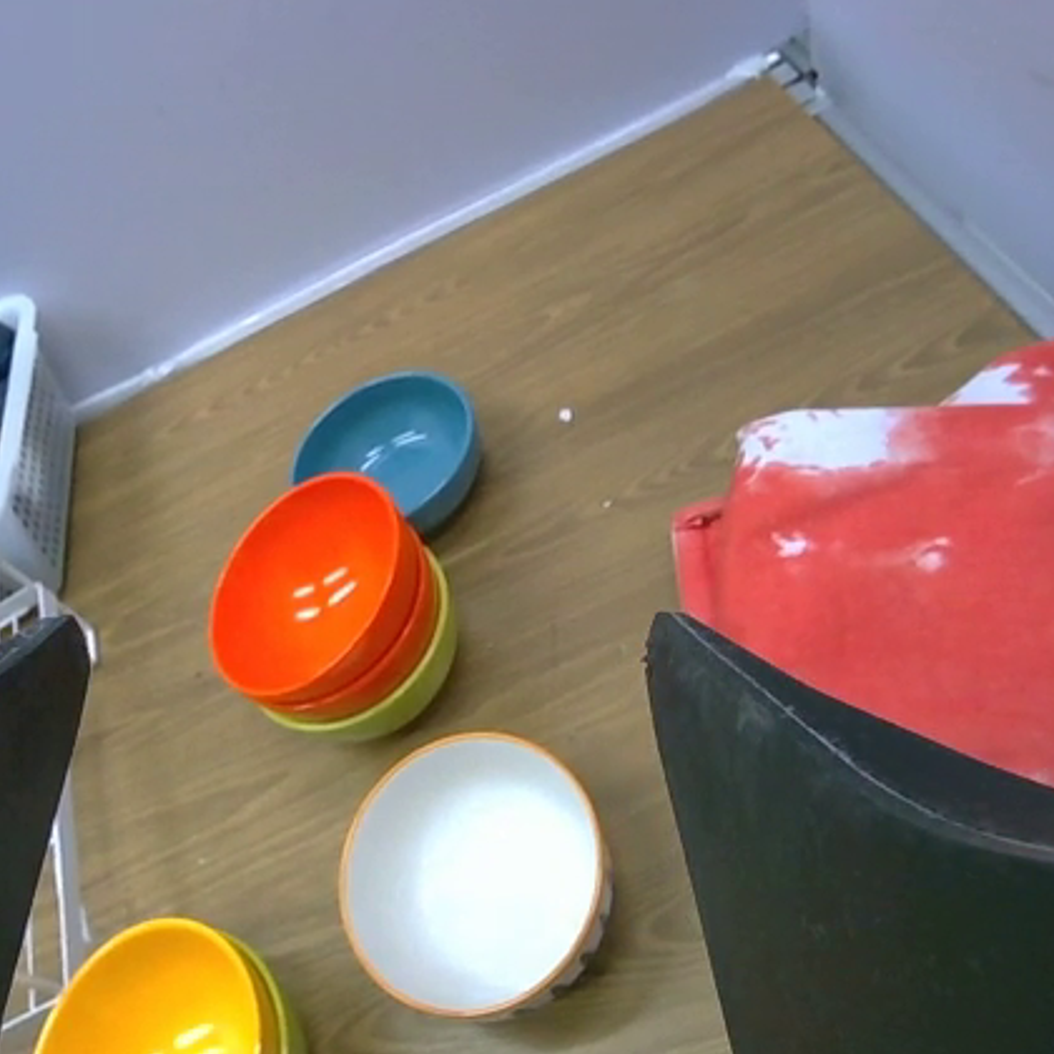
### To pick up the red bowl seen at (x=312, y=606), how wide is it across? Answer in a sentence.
I'd estimate 0.112 m.

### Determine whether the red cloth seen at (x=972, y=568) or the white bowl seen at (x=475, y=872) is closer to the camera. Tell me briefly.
Going with the red cloth.

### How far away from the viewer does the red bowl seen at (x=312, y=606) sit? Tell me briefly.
0.477 m.

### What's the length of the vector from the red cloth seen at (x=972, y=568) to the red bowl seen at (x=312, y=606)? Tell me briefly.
Roughly 0.282 m in a straight line.

